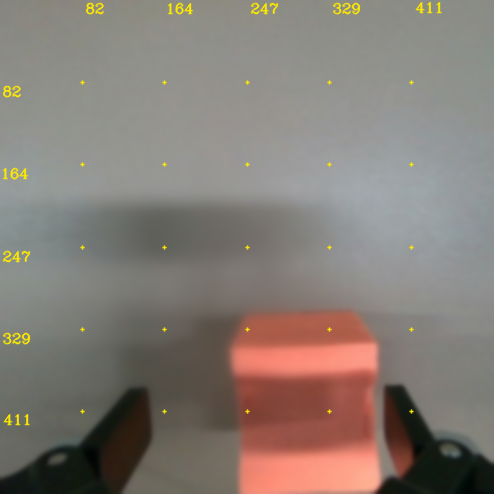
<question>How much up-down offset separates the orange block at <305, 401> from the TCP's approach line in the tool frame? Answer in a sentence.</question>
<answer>Looking through the wrist camera, the vertical separation between the gripper's forward line and the orange block at <305, 401> is 0.1 in down.</answer>
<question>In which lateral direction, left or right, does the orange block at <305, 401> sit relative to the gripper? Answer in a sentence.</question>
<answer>Relative to the gripper, the orange block at <305, 401> is on the right.</answer>
